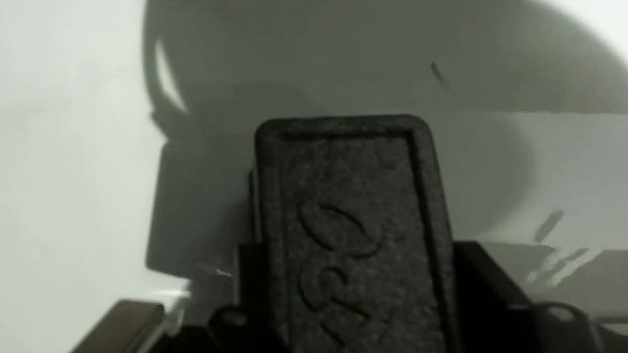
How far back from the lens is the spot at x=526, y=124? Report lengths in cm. 23.1 cm
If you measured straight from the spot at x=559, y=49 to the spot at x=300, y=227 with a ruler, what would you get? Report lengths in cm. 13.7 cm
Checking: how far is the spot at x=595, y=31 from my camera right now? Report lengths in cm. 24.9 cm
